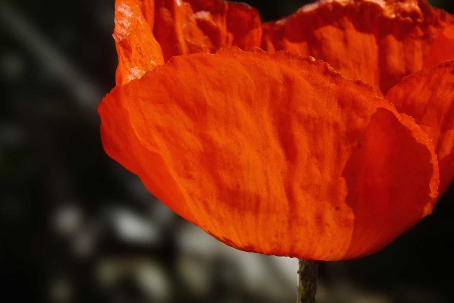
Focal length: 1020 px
Report the longest visible dimension of the poppy petal @ column 272, row 153. Use mm. Reply in plain English.
=> close to 71mm
Q: distance between the back petal @ column 362, row 33 and the poppy petal @ column 272, row 153? Use mm. Reply in plain English.
=> Best guess: 67mm.
How much distance separates the camera from the poppy petal @ column 272, row 153? Use mm. Reply in plain English.
=> About 207mm from the camera.
